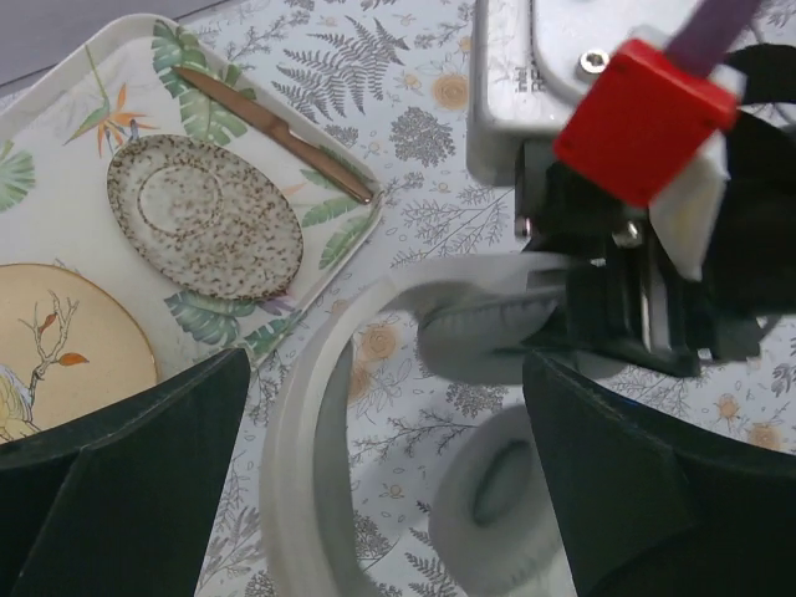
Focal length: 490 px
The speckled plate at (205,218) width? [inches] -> 4.6 inches.
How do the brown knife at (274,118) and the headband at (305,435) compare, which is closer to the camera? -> The headband.
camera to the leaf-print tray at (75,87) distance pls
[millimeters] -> 429 millimeters.
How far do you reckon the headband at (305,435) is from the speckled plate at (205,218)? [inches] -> 11.0 inches.
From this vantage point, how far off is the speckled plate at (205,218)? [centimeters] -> 40.0 centimeters.
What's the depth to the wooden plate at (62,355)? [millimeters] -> 362 millimeters.
